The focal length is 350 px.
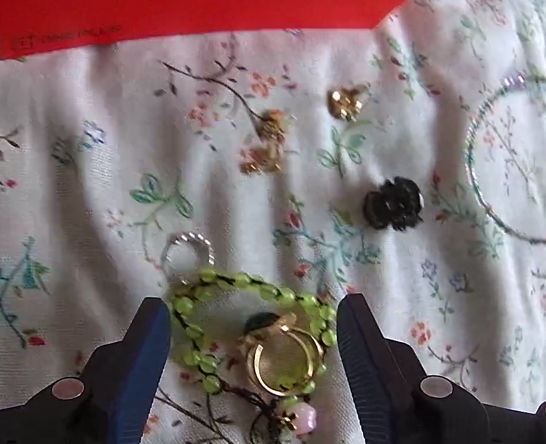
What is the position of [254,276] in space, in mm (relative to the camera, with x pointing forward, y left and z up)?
(146, 6, -19)

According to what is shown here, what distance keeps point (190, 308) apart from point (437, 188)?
12.8 cm

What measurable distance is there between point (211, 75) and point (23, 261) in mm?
96

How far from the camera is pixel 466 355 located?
179 millimetres

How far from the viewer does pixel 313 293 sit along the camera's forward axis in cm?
15.3

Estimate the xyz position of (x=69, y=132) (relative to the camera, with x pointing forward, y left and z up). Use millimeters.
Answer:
(125, 68, 29)

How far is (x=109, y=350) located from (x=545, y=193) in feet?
0.84

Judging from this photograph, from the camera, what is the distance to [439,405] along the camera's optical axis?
0.07 metres

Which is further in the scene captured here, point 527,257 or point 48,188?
point 527,257

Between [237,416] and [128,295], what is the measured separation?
5.5cm

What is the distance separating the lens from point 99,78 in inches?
5.24

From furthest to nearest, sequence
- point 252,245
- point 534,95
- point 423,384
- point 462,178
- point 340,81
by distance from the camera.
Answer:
point 534,95 → point 462,178 → point 340,81 → point 252,245 → point 423,384

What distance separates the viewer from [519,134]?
0.744ft

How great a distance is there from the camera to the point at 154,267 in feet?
0.43

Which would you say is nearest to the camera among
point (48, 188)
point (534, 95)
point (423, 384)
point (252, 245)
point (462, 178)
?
point (423, 384)

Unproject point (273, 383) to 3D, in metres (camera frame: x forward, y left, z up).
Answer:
(0.138, -0.001, -0.056)

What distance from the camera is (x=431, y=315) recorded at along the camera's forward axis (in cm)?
17.5

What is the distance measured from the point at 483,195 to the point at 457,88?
6.1 centimetres

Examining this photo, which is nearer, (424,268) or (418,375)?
(418,375)

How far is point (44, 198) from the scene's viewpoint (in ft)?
0.39

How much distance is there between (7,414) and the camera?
6.2 centimetres

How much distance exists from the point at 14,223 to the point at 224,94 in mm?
89

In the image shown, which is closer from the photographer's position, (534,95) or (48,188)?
(48,188)
